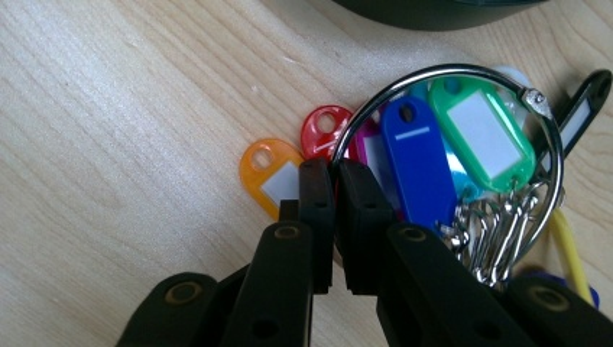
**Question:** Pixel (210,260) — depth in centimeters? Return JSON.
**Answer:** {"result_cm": 11.7}

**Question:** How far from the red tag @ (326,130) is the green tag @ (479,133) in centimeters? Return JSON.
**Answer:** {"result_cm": 5.8}

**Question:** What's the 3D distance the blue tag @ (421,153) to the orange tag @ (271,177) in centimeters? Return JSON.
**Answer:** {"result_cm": 5.3}

